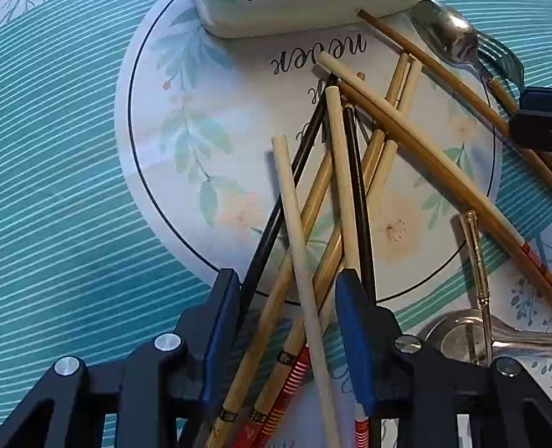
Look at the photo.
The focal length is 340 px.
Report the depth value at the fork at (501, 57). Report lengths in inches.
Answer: 7.2 in.
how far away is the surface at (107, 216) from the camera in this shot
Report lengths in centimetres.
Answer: 15.8 cm.
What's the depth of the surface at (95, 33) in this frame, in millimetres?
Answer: 160 mm.
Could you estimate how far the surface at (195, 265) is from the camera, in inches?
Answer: 6.4 in.
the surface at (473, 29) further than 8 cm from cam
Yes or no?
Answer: Yes.
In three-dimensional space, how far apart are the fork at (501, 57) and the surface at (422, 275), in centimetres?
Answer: 16.9 cm.
